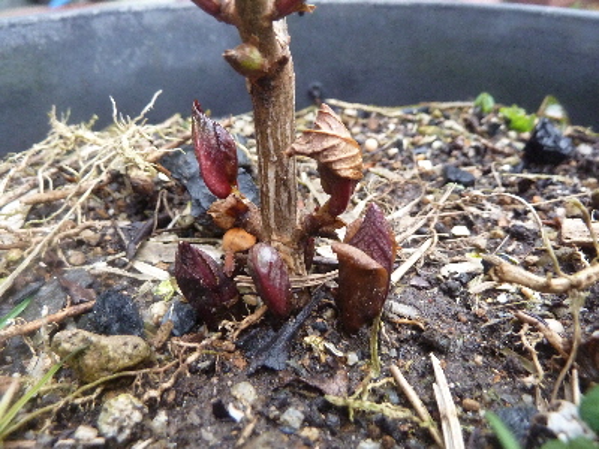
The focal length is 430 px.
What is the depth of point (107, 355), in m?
0.11
